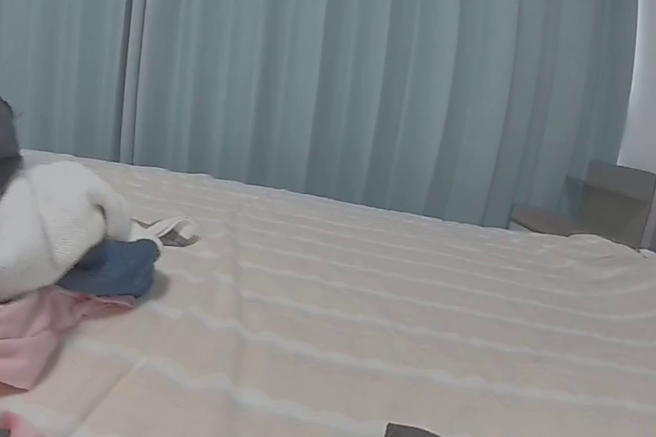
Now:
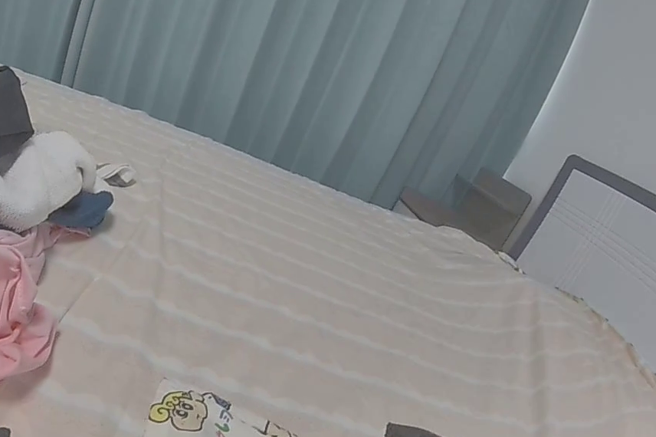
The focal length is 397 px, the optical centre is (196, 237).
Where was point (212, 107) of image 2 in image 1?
[283, 160]
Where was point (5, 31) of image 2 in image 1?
[58, 122]
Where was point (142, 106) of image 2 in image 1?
[206, 170]
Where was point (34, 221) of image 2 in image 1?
[26, 282]
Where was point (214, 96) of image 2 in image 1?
[282, 149]
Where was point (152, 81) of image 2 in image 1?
[214, 146]
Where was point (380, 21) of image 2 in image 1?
[440, 24]
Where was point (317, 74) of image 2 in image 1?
[389, 99]
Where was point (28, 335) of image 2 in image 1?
out of view
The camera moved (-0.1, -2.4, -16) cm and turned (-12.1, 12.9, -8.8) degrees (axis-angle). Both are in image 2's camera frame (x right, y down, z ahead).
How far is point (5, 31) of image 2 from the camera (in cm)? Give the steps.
In image 1: (58, 122)
Lens distortion: too large to triangulate
Estimated depth ~ 130.1 cm
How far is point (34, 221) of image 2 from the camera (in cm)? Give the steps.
In image 1: (26, 282)
Lens distortion: too large to triangulate
Estimated depth ~ 36.1 cm
